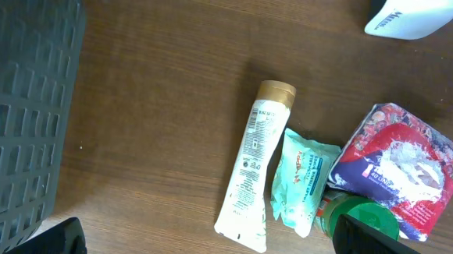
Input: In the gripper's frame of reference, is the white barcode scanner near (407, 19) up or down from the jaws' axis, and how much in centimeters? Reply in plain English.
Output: I'd say 7.0 centimeters up.
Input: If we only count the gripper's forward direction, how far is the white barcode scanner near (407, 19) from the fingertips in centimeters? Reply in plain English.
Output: Roughly 28.7 centimeters.
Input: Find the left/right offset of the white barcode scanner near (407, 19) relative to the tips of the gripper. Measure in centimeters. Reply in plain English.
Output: From here, 25.2 centimeters right.
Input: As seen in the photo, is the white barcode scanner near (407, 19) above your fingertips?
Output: Yes.
